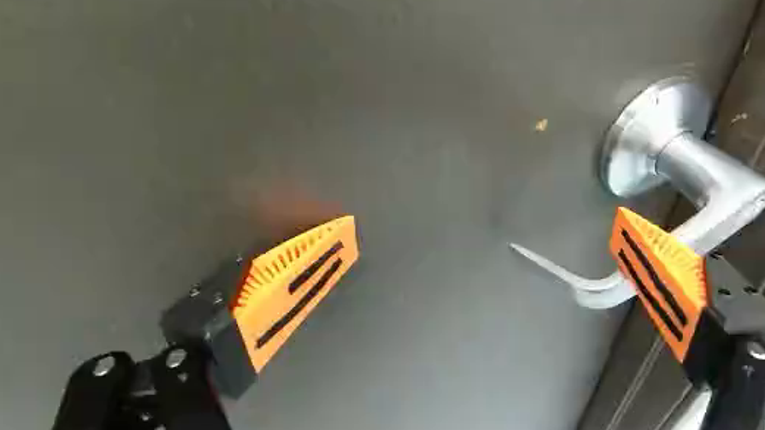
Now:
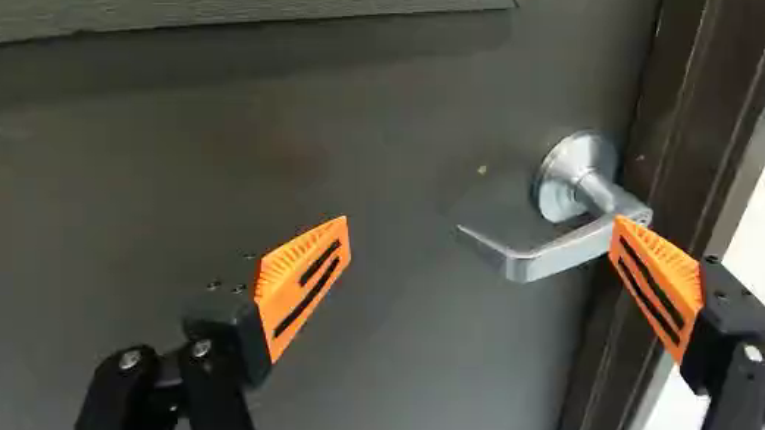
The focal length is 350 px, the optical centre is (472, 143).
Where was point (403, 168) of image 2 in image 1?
[434, 118]
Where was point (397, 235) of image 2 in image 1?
[423, 213]
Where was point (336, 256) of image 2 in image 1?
[338, 258]
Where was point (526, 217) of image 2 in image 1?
[586, 193]
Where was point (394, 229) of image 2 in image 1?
[419, 205]
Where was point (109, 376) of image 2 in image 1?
on the gripper
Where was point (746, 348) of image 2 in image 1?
on the gripper
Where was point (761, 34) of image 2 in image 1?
out of view
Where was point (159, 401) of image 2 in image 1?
on the gripper
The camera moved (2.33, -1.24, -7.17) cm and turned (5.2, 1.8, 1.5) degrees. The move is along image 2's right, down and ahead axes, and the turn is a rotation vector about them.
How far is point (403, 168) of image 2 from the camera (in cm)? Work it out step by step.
In image 1: (434, 118)
Lens distortion: small
With the camera's turn undone = (434, 118) rotated by (-5.2, -1.8, -1.5) degrees = (423, 151)
Disparity in x = 423 - 403 = 20 px
Pixels from centre = 423 - 472 = -49 px
Depth = (focal length * move right - pixels from centre * move ahead) / disparity = (350 * 2.33 - (-49) * (-7.17)) / 20 = (815.5 - 351.33) / 20 = 464.17 / 20 = 23.2 cm
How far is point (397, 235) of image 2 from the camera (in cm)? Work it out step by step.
In image 1: (423, 213)
Lens distortion: small
With the camera's turn undone = (423, 213) rotated by (-5.2, -1.8, -1.5) degrees = (413, 249)
Disparity in x = 413 - 397 = 16 px
Pixels from centre = 413 - 472 = -59 px
Depth = (focal length * move right - pixels from centre * move ahead) / disparity = (350 * 2.33 - (-59) * (-7.17)) / 16 = (815.5 - 423.03) / 16 = 392.47 / 16 = 24.5 cm
